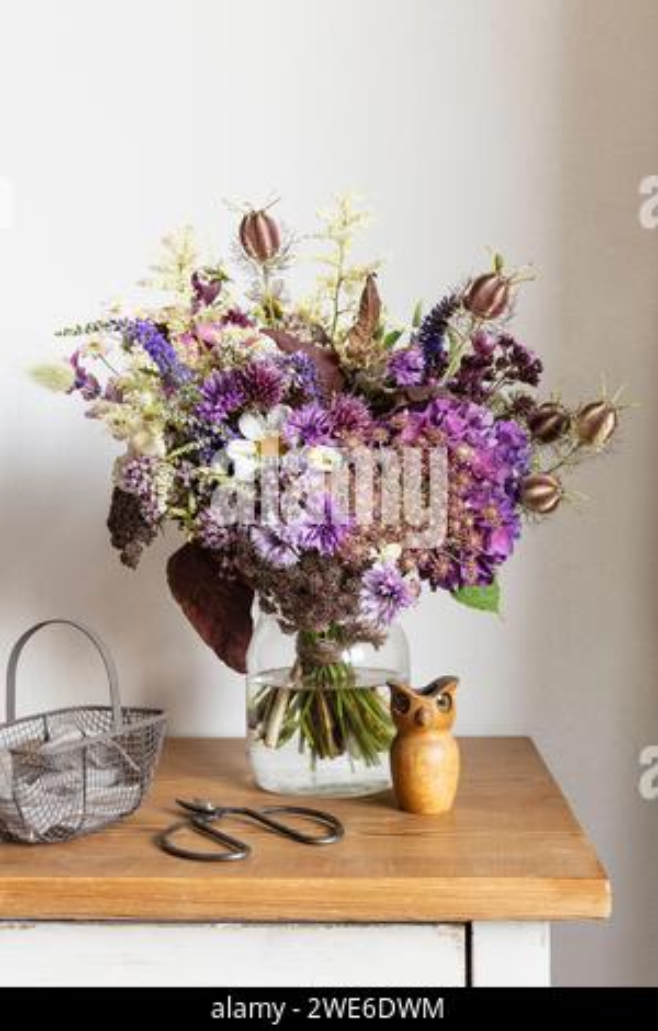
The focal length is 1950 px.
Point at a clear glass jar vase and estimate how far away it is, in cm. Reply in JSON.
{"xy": [321, 709], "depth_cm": 151.1}
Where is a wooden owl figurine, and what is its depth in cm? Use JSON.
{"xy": [424, 746], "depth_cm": 146.0}
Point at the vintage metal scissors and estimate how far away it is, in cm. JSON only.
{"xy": [235, 845], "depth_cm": 138.9}
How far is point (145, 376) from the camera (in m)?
1.45
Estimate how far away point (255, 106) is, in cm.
175.4
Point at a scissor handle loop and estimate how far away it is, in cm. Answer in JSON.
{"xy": [209, 832], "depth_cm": 142.3}
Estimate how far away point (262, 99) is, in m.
1.75
